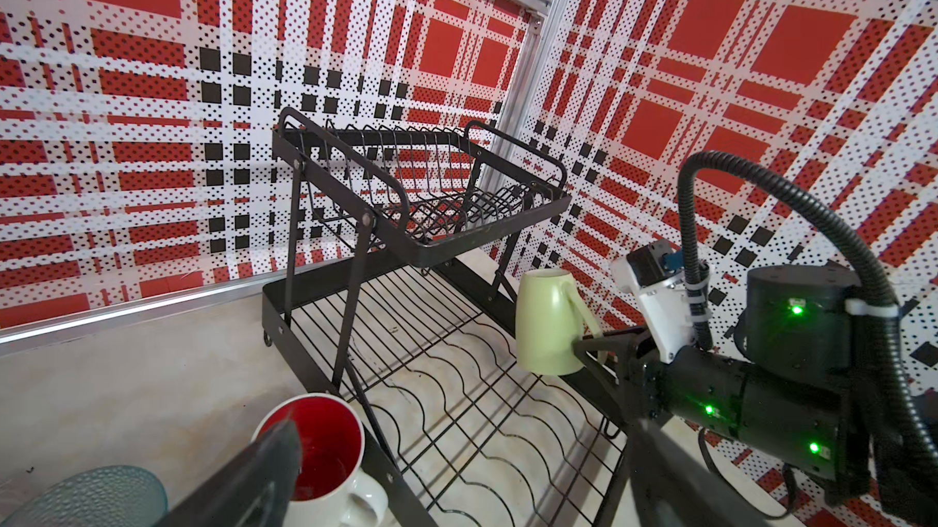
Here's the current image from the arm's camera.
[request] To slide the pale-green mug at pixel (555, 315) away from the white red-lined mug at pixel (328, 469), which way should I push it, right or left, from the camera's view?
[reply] Right
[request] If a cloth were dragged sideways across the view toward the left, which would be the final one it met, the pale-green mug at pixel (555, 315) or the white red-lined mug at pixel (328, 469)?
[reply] The white red-lined mug
